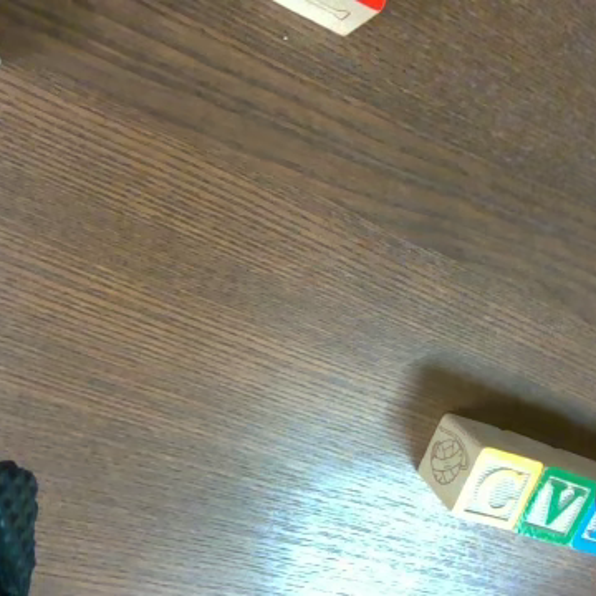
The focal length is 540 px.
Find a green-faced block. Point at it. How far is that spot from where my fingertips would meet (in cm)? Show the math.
Where the fingertips would meet: at (295, 489), depth ≈ 9.5 cm
Green-faced block: at (567, 490), depth ≈ 21.0 cm
Ahead = object depth - fingertip depth = 21.0 - 9.5 = 11.5 cm
Right of the fingertips ≈ 10.6 cm
Down from the fingertips ≈ 4.2 cm
Straight-line distance = √(ahead² + right² + down²) = √(11.5² + 10.6² + 4.2²) = 16.2 cm
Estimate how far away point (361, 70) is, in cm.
18.4
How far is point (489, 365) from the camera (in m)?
0.224
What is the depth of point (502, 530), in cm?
24.7
